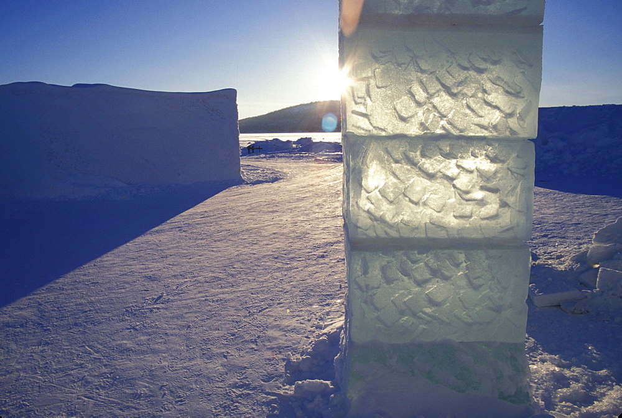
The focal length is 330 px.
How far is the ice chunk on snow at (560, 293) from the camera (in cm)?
235.5
